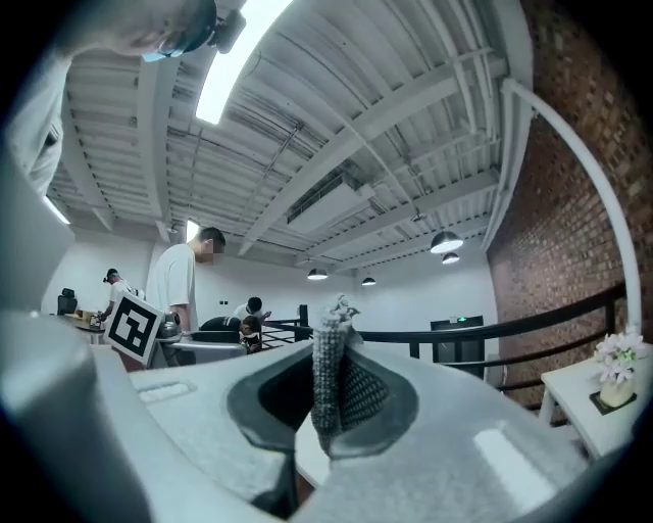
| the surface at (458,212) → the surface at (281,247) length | 4.77m |
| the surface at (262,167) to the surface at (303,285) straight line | 3.95m |
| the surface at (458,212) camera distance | 2.90m |
